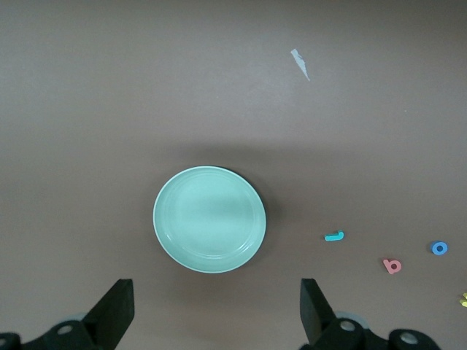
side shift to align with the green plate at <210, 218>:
3.6 cm left
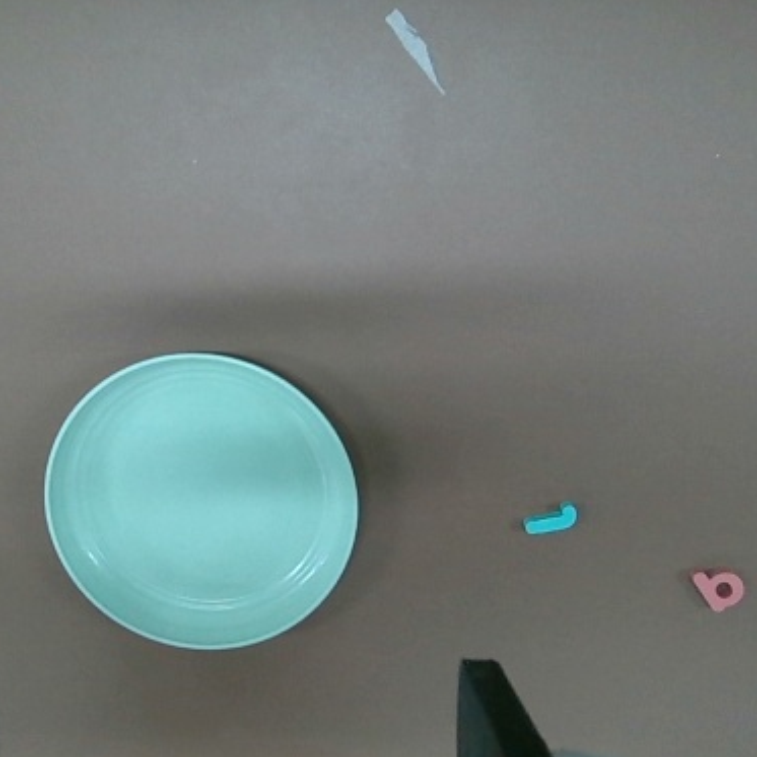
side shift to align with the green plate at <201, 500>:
4.0 cm left
